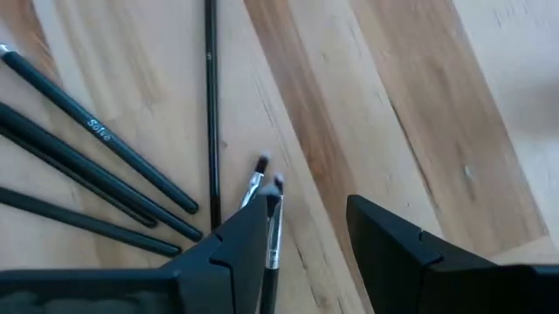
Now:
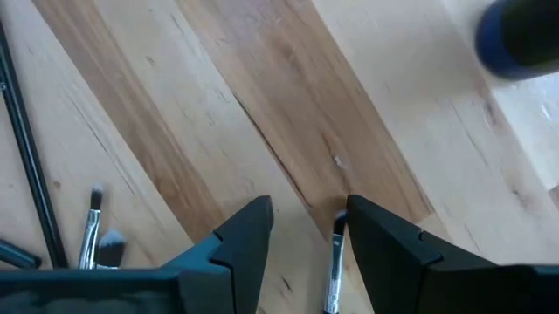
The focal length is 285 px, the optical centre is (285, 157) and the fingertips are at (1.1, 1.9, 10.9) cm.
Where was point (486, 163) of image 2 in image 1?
out of view
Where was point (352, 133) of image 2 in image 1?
[482, 150]
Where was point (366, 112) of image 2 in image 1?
[496, 135]
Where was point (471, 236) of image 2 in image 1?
out of view
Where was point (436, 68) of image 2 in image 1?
out of view
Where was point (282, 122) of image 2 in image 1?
[425, 129]
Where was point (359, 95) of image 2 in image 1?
[494, 117]
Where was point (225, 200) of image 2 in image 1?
[365, 187]
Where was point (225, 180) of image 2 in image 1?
[368, 169]
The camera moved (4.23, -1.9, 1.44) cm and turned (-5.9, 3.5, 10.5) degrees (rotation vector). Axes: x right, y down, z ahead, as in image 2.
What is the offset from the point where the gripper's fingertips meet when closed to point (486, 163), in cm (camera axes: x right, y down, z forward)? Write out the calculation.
In image 1: out of view, so can't triangulate
Depth by eye: about 9.7 cm
Right of the camera = (x - centre x) * depth / focal length = (486 - 285) * 9.7 / 285 = 6.8 cm
Down from the camera = (y - centre y) * depth / focal length = (163 - 157) * 9.7 / 285 = 0.2 cm
Offset = (right, down, depth) - fingertips = (6.8, 0.2, 9.7) - (1.1, 1.9, 10.9) = (5.7, -1.7, -1.2) cm
Between the fingers? no
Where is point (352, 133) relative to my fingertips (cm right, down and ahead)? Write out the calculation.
In image 1: (482, 150)
Lens distortion: small
Corrected for the turn = (482, 150) rotated by (5.9, -3.5, -10.5) degrees = (453, 88)
Shift in x = 453 - 352 = 101 px
Pixels from centre = 453 - 285 = 168 px
Depth = (focal length * move right - pixels from centre * move ahead) / shift = (285 * 4.23 - 168 * 1.44) / 101 = (1205.55 - 241.92) / 101 = 963.63 / 101 = 9.5 cm
Right of the camera = (x - centre x) * depth / focal length = (352 - 285) * 9.5 / 285 = 2.2 cm
Down from the camera = (y - centre y) * depth / focal length = (133 - 157) * 9.5 / 285 = -0.8 cm
Offset = (right, down, depth) - fingertips = (2.2, -0.8, 9.5) - (1.1, 1.9, 10.9) = (1.1, -2.7, -1.4) cm
Between the fingers? no
